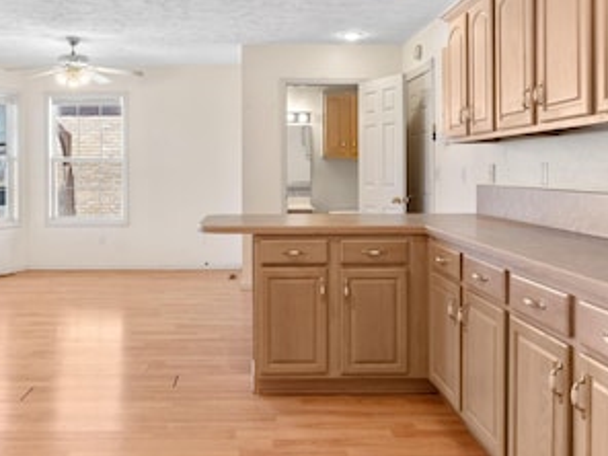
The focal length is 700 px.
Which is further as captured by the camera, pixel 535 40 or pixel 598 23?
pixel 535 40

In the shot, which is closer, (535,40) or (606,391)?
(606,391)

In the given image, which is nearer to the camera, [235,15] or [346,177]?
[235,15]

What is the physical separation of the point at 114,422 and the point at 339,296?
1.27 metres

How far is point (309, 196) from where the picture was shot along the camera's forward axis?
8.71 metres

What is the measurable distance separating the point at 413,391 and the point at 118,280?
4.65 m

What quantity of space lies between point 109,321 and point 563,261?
13.3 ft

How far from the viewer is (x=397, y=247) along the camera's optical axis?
3.66 meters

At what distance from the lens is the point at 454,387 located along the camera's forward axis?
10.5 feet

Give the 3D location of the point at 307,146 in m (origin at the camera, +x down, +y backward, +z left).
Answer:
(-1.01, -8.71, -0.03)

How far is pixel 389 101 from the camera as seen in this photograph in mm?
6403

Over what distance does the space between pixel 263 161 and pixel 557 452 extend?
16.8 ft

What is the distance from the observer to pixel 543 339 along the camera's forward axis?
2.27 m

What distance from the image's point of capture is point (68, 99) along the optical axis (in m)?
8.25

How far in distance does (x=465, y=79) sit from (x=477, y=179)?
4.19 ft

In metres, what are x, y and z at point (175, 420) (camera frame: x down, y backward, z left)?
(0.91, -3.35, 0.62)

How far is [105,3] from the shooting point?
5223 millimetres

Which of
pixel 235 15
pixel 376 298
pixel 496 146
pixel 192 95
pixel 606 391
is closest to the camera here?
pixel 606 391

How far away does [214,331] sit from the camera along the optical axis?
17.1 feet

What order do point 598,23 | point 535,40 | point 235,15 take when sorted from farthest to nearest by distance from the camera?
point 235,15, point 535,40, point 598,23

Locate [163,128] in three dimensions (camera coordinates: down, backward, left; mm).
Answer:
(-1201, -8317, 1700)

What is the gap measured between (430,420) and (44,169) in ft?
20.8

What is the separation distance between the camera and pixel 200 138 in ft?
27.4
